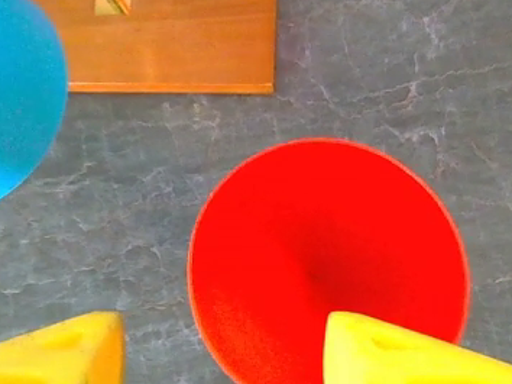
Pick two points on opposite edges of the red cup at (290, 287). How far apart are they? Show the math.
True span ≈ 8.3 cm
Edge pixels: (204, 339), (439, 199)
Span in pixels = sqrt((439 - 204)^2 + (339 - 199)^2) = 274 px
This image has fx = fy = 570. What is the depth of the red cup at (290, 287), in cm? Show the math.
Depth = focal length * true span / span in pixels = 570 * 8.3 / 274 = 17.3 cm
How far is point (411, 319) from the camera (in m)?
0.17
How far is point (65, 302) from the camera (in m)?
0.34
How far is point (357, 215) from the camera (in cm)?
18.6
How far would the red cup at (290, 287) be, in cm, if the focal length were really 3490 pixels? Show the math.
Depth = focal length * true span / span in pixels = 3490 * 8.3 / 274 = 105.7 cm
